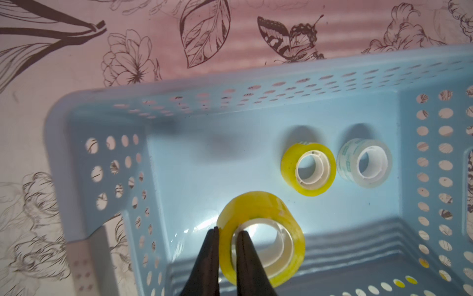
**Before the grasp: does the yellow roll at [312, 186] fit within a 0.8 inches grip aperture? Answer yes or no.**
No

